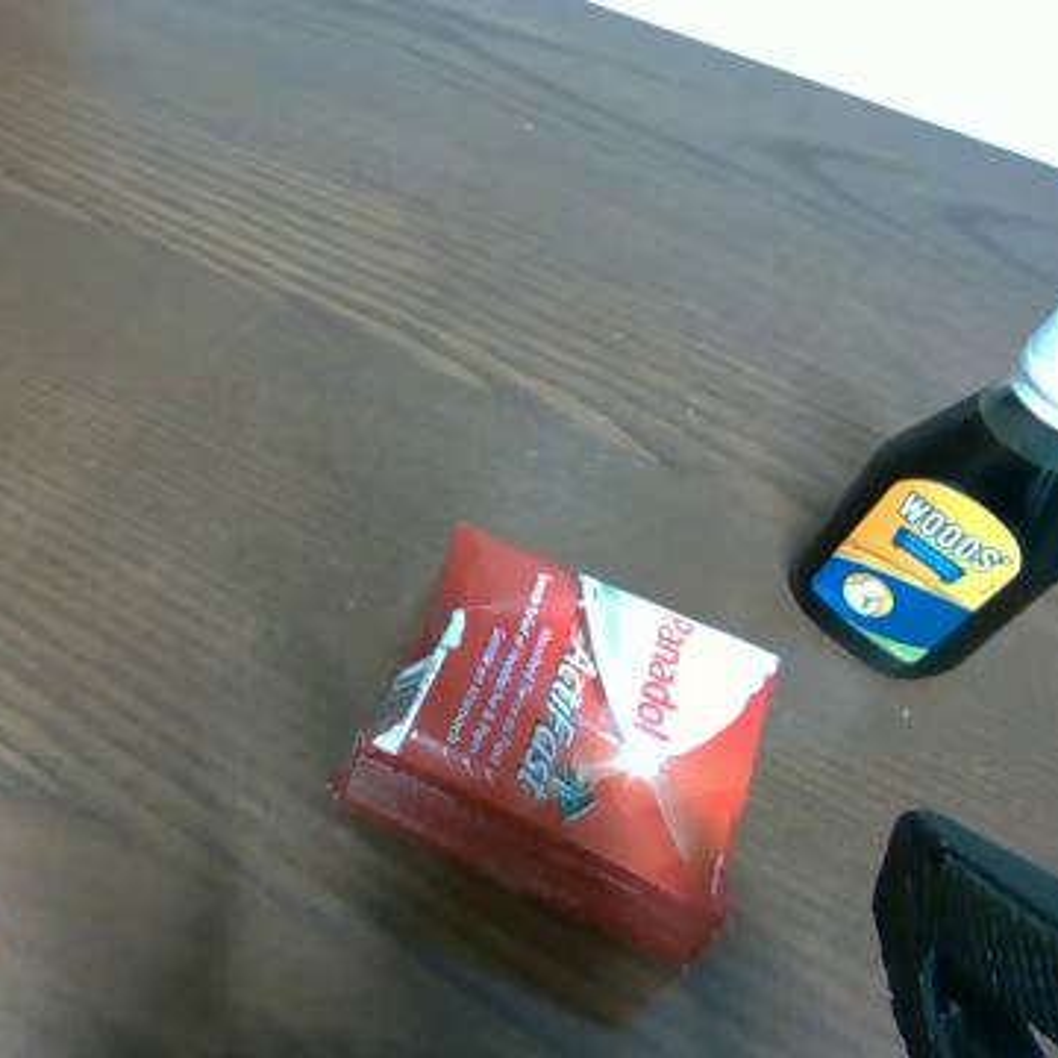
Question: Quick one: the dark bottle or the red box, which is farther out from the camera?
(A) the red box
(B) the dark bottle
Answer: B

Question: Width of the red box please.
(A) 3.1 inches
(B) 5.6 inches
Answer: A

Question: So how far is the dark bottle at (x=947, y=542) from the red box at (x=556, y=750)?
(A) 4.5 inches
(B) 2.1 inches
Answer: A

